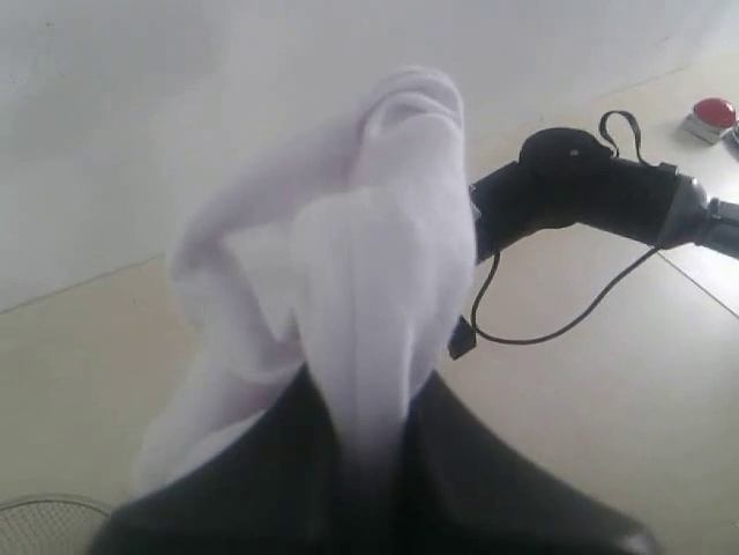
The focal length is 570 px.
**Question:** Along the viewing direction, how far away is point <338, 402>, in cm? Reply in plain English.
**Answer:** The z-distance from the camera to point <338, 402> is 10.0 cm.

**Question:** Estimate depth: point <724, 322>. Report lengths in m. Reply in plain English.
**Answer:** In this image, the depth of point <724, 322> is roughly 0.822 m.

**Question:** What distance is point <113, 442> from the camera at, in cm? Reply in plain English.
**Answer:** Measured from the camera, point <113, 442> is 54.6 cm away.

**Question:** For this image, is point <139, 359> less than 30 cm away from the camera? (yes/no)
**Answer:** no

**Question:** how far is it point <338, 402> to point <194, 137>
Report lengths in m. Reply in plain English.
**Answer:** distance from point <338, 402> to point <194, 137> is roughly 0.556 m

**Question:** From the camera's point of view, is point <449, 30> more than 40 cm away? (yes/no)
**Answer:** yes

